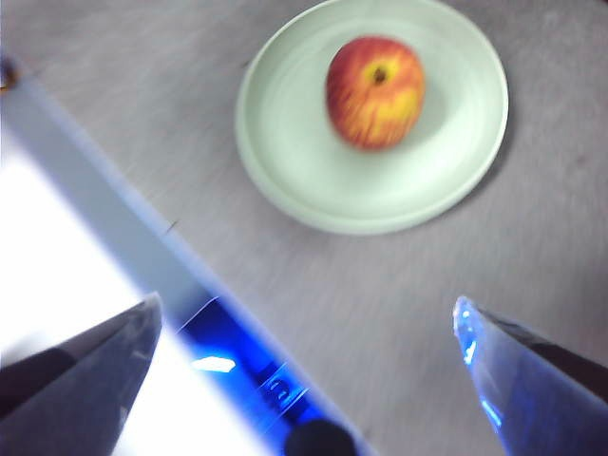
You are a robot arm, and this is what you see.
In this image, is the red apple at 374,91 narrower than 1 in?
No.

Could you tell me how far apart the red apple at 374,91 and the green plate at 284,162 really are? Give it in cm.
10.4 cm.

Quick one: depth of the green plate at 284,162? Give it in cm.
34.9 cm.

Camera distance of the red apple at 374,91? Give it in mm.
273 mm.

